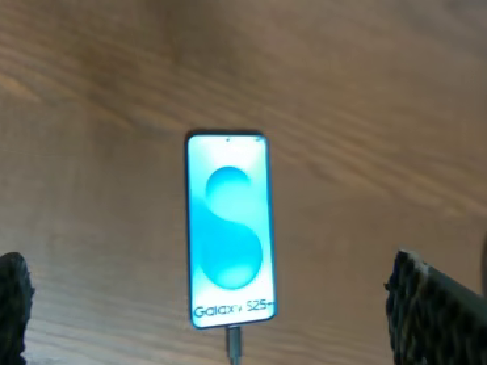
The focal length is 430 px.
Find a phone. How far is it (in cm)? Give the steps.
Position in the image: (227, 155)
Opposite edges: (227, 132), (233, 323)
Apparent span = sqrt((233 - 227)^2 + (323 - 132)^2) = 191 px
True span: about 15.8 cm
Depth = focal length * true span / apparent span = 430 * 15.8 / 191 = 35.6 cm
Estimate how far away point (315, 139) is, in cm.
41.0
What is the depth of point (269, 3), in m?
0.420
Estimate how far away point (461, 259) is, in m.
0.443
